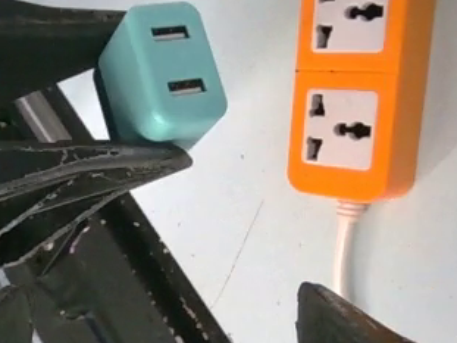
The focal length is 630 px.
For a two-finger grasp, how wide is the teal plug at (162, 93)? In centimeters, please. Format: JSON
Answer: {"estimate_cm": 4.0}
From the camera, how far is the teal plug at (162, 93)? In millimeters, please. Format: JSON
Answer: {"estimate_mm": 190}
